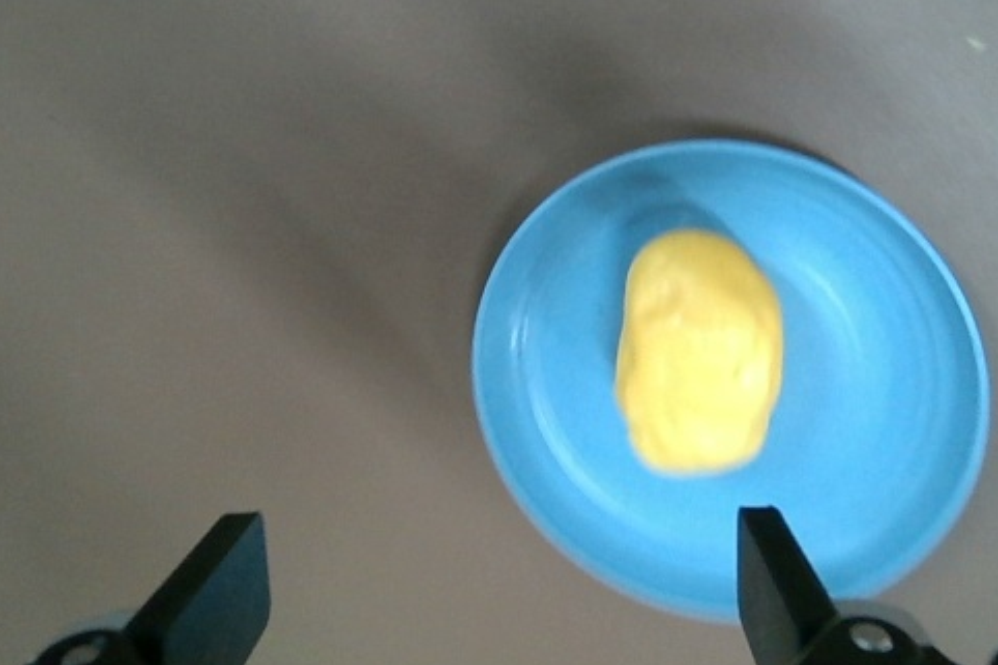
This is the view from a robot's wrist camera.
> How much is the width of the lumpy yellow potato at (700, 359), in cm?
5.5 cm
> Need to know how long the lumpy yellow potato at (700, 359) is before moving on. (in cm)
8.6 cm
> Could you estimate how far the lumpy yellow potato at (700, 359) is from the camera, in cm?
26.8 cm
